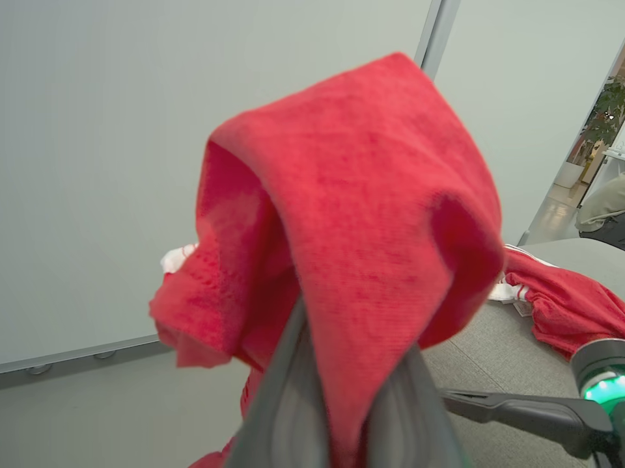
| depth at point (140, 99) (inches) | 17.4 |
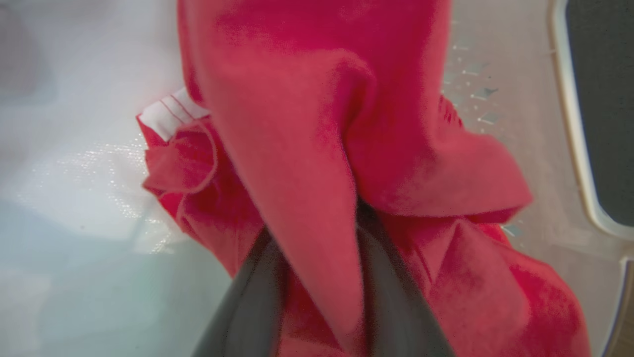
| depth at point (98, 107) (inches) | 3.8 |
